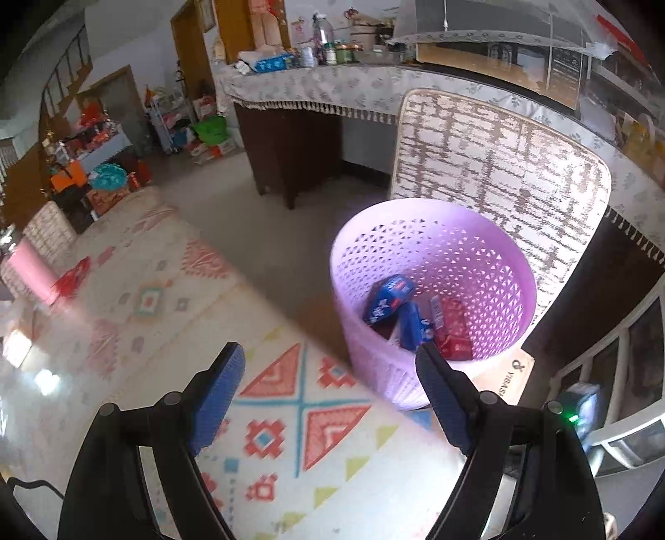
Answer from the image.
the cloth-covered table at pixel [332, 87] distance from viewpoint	754 mm
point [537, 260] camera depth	350 mm
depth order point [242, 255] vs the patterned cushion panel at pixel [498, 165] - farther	Point [242, 255]
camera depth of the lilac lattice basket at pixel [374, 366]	210 mm
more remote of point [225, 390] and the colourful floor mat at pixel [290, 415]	The colourful floor mat at pixel [290, 415]
